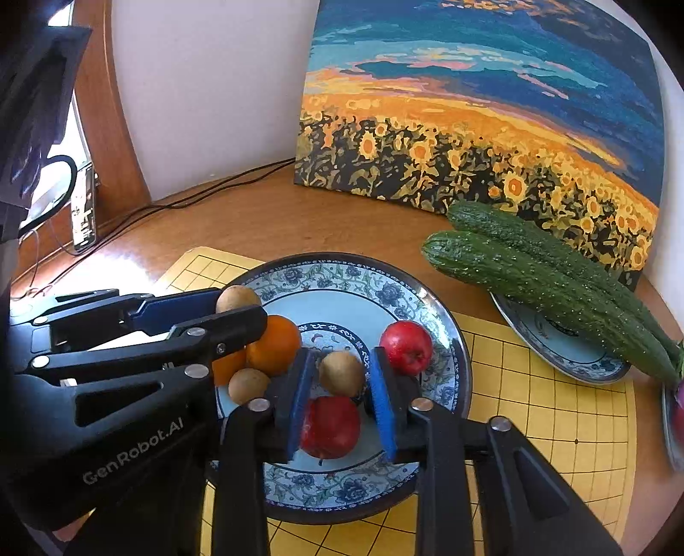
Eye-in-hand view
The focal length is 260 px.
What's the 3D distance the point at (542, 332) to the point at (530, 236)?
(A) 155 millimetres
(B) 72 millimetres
B
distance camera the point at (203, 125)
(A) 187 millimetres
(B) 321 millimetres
B
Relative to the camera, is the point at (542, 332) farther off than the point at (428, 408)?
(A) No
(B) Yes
B
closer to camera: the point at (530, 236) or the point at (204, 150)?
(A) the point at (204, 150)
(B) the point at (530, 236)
B
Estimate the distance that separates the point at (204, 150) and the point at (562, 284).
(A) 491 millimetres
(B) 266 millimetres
A
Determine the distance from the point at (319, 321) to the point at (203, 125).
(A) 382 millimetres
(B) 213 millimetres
A
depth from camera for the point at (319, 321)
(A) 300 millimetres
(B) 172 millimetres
B
